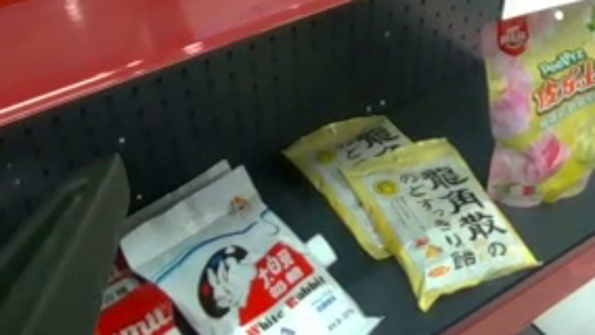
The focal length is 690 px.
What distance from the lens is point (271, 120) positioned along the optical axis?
0.732 metres

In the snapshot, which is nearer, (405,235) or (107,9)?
(107,9)

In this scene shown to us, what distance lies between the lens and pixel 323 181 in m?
0.704

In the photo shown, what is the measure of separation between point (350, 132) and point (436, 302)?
0.226m

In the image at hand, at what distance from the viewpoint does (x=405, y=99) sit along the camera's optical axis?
0.810 meters

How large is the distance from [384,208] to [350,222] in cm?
3.7

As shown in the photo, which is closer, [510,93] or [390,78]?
[510,93]

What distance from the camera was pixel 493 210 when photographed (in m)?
0.656

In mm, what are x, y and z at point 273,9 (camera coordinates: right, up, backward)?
(-9, 61, -273)

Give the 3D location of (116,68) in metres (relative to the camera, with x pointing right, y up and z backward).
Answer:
(-0.064, 0.034, -0.251)

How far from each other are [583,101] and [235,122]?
0.342 metres

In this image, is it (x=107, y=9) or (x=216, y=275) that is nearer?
(x=107, y=9)

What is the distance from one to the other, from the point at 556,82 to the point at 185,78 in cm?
34.5

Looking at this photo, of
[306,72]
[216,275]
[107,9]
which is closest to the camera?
[107,9]

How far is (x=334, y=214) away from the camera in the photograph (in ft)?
2.243

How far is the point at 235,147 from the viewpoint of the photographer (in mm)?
725

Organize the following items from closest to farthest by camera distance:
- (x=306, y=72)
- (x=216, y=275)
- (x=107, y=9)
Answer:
(x=107, y=9)
(x=216, y=275)
(x=306, y=72)

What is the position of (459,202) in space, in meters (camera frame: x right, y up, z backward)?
(0.159, -0.035, -0.662)

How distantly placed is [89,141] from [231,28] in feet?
1.327

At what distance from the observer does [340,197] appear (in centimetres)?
68.4

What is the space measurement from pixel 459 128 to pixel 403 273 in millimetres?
213

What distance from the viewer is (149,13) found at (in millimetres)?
252

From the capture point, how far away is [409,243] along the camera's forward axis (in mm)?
625
